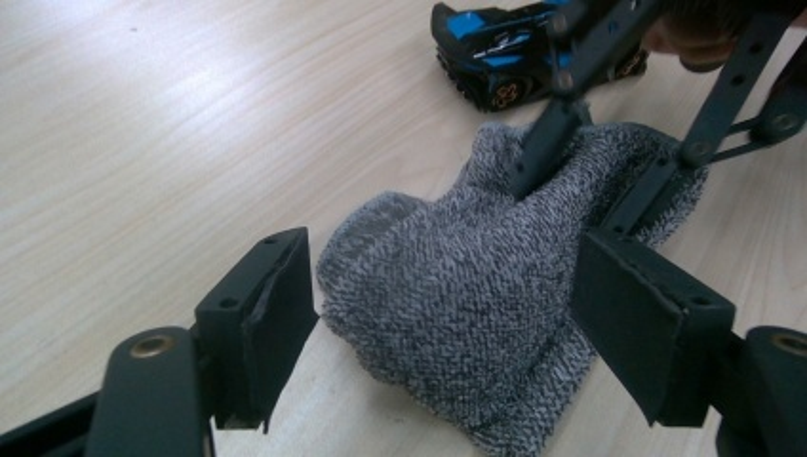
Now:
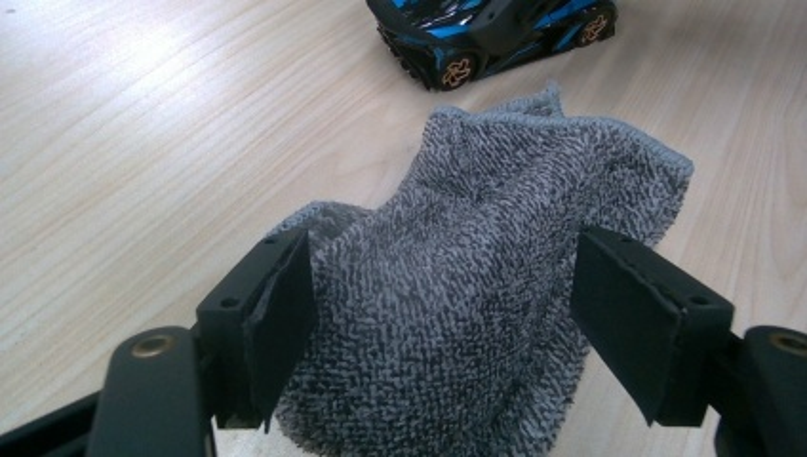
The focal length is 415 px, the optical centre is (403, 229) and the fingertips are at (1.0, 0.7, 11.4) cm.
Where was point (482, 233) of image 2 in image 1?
[522, 216]
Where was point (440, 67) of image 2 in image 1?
[491, 91]
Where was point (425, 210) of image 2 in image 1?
[475, 203]
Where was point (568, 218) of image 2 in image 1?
[596, 204]
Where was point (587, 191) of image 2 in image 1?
[612, 182]
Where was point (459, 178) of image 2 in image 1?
[504, 179]
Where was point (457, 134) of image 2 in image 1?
[501, 143]
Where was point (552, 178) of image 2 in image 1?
[581, 171]
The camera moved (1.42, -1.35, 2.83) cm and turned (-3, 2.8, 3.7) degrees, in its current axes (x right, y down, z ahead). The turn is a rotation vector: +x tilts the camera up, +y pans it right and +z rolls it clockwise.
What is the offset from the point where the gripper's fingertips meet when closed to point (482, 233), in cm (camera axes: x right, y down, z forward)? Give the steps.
Match in image 1: (522, 216)
Lens distortion: small
With the camera's turn undone = (522, 216) rotated by (3, -2.8, -3.7) degrees = (499, 188)
Shift in y = 188 - 233 = -45 px
Pixels from centre = 188 - 229 = -41 px
Depth = (focal length × move down - pixels from centre × move ahead) / shift = (415 × (-1.35) - (-41) × 2.83) / (-45) = (-560.25 - (-116.03)) / (-45) = -444.22 / (-45) = 9.9 cm
Right of the camera = (x - centre x) × depth / focal length = (482 - 403) × 9.9 / 415 = 1.9 cm
Down from the camera = (y - centre y) × depth / focal length = (233 - 229) × 9.9 / 415 = 0.1 cm
Offset = (right, down, depth) - fingertips = (1.9, 0.1, 9.9) - (1.0, 0.7, 11.4) = (0.9, -0.6, -1.5) cm
Between the fingers? maybe
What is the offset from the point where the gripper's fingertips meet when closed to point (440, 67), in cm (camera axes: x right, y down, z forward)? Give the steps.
Match in image 1: (491, 91)
Lens distortion: small
With the camera's turn undone = (491, 91) rotated by (3, -2.8, -3.7) degrees = (462, 63)
Shift in x = 462 - 440 = 22 px
Pixels from centre = 462 - 403 = 59 px
Depth = (focal length × move right - pixels from centre × move ahead) / shift = (415 × 1.42 - 59 × 2.83) / 22 = (589.3 - 166.97) / 22 = 422.33 / 22 = 19.2 cm
Right of the camera = (x - centre x) × depth / focal length = (440 - 403) × 19.2 / 415 = 1.7 cm
Down from the camera = (y - centre y) × depth / focal length = (67 - 229) × 19.2 / 415 = -7.5 cm
Offset = (right, down, depth) - fingertips = (1.7, -7.5, 19.2) - (1.0, 0.7, 11.4) = (0.7, -8.2, 7.8) cm
Between the fingers? no
